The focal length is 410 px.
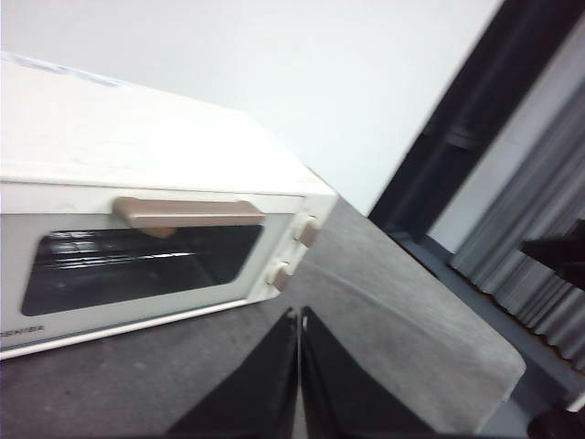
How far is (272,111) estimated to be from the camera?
1053 mm

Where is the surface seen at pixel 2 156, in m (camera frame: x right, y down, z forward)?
(-0.183, -0.039, 0.256)

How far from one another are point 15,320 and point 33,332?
0.078ft

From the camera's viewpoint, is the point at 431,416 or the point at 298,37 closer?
the point at 431,416

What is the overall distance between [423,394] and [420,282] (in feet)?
1.223

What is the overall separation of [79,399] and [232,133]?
0.316 m

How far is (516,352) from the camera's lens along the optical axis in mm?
902

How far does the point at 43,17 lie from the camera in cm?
60.1

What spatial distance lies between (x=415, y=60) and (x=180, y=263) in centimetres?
119.5

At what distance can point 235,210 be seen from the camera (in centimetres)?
37.1

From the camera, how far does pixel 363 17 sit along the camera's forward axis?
1.066m

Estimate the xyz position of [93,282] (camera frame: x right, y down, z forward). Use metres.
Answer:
(-0.173, 0.052, 0.350)

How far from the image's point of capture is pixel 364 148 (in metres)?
1.476

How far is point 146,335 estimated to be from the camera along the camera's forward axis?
0.461 meters

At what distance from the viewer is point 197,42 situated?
0.782 m

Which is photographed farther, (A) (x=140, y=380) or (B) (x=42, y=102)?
(A) (x=140, y=380)

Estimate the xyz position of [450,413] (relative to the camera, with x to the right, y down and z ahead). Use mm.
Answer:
(222, 286, 614)

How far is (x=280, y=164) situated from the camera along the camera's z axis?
49.6 centimetres

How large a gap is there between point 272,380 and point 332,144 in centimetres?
128.4

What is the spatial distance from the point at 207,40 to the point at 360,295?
562 mm

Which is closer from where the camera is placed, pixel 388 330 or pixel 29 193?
pixel 29 193

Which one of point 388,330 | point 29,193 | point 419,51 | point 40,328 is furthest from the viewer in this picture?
point 419,51

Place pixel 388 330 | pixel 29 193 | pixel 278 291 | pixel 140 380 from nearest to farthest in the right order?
pixel 29 193 → pixel 140 380 → pixel 278 291 → pixel 388 330
